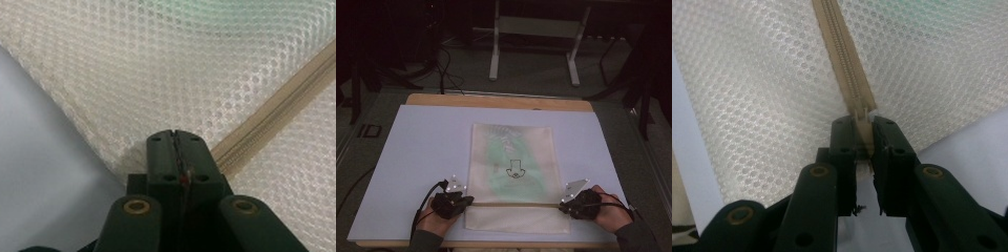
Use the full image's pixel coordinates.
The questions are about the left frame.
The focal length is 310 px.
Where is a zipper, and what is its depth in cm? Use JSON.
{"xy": [296, 96], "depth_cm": 12.8}
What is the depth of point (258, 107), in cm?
11.8
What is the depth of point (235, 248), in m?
0.062
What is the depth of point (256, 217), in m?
0.067
